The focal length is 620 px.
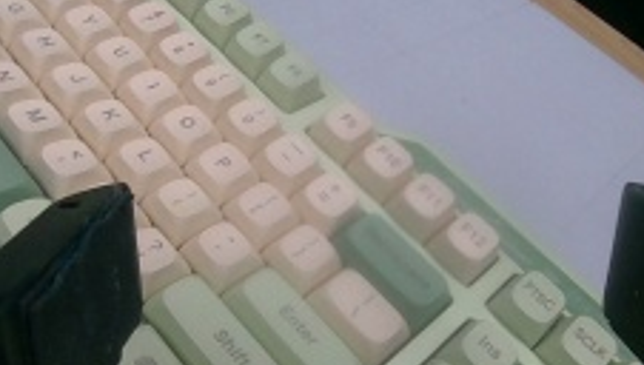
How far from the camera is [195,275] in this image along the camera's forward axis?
0.552 ft

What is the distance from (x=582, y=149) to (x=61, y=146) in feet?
0.83

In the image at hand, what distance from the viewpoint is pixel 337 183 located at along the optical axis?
195 millimetres

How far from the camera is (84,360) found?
0.257ft

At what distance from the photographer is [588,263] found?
10.39 inches

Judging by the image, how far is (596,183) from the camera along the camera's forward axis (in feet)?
1.00

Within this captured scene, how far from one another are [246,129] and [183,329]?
0.07 m

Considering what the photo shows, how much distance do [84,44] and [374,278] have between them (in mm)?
125

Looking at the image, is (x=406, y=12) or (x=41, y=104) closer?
(x=41, y=104)

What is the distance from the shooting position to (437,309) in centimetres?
18.0

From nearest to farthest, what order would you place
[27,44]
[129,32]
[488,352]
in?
[488,352], [27,44], [129,32]

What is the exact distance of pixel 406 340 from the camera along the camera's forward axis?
175mm

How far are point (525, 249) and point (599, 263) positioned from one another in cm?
7.9

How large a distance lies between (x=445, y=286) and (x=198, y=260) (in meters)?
0.07

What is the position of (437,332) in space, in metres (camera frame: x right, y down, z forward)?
(0.033, 0.044, 0.179)

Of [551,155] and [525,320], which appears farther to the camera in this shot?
[551,155]

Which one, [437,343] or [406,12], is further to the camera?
[406,12]

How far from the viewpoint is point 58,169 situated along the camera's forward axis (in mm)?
172

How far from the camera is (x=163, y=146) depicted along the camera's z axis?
0.20 meters

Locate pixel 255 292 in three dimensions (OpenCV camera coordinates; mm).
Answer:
(-18, 29, 165)

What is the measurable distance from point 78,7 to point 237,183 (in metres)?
0.09

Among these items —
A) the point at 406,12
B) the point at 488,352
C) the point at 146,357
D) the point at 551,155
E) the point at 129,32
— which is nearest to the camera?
the point at 146,357

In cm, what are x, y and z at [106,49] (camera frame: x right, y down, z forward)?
(-7.2, -4.4, 20.9)
